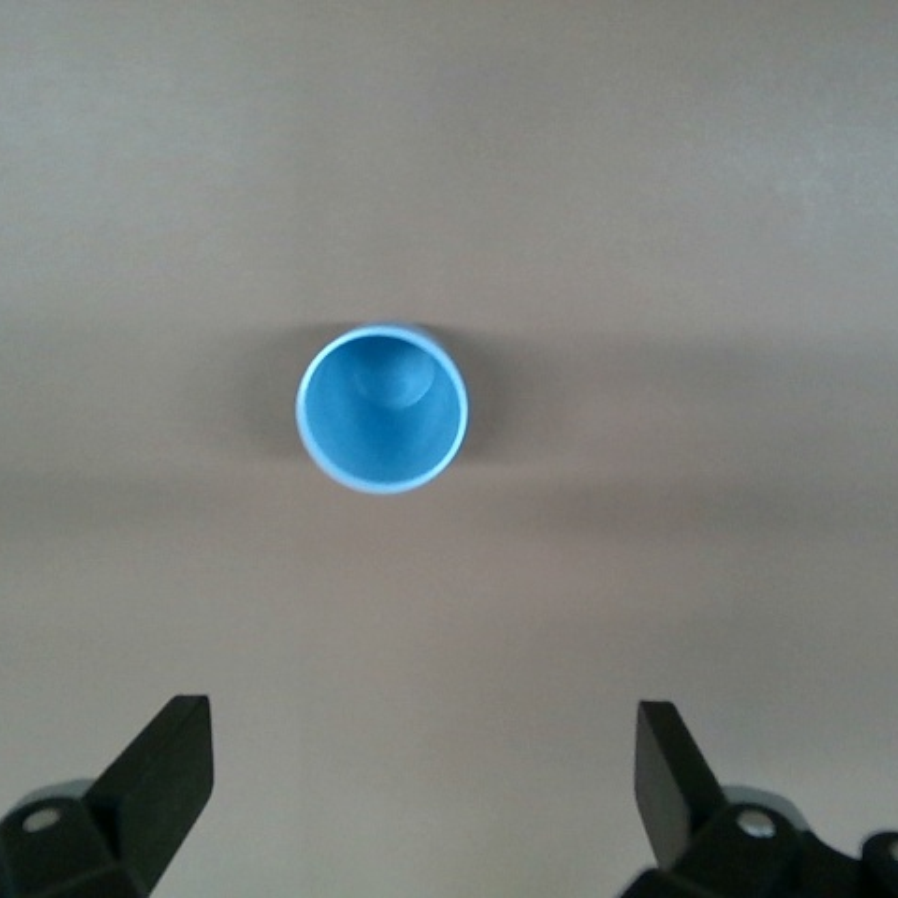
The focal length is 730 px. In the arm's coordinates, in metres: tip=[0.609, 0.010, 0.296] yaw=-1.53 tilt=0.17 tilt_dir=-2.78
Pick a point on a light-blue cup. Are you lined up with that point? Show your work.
Light-blue cup: at (384, 401)
Where the gripper would land: (428, 461)
Offset right in the picture ≈ -0.027 m
Offset up in the picture ≈ 0.011 m
Picture right, in the arm's axes = (cos(yaw), sin(yaw)) = (cos(-1.53), sin(-1.53)) = (0.041, -0.999)
Picture up, in the arm's axes = (-sin(yaw), cos(yaw)) = (0.999, 0.041)
Move = offset right * picture right + offset up * picture up = -0.027 * (0.041, -0.999) + 0.011 * (0.999, 0.041) = (0.010, 0.027) m
Target = tip + move = (0.609, 0.010) + (0.010, 0.027) = (0.619, 0.037) m
Distance to move = sqrt(0.010^2 + 0.027^2) = 0.029 m
Lined up (within 0.02 m)? 0.029 >= 0.02, so no
